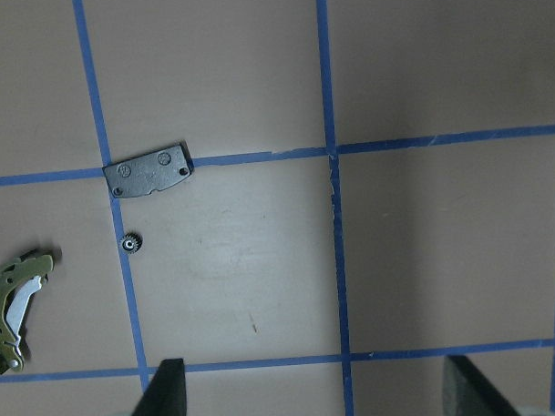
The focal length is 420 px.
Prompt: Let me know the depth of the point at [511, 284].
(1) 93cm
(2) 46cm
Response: (2) 46cm

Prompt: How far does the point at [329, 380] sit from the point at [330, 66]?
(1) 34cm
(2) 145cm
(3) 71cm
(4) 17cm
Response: (1) 34cm

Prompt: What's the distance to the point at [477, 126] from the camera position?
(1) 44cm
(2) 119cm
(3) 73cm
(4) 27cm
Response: (1) 44cm

